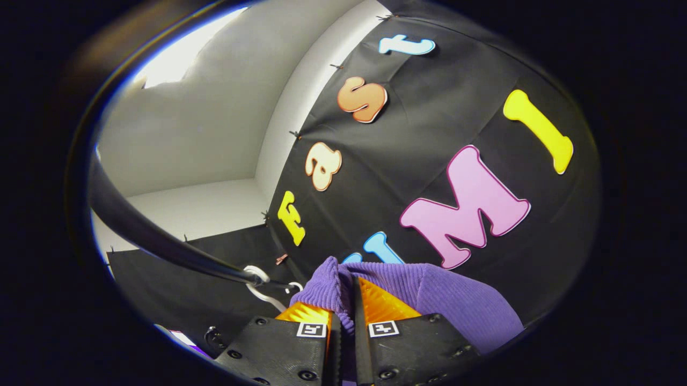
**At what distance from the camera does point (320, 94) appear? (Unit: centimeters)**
75.8 cm or so.

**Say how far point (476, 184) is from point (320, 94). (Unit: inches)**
Approximately 33.7 in.

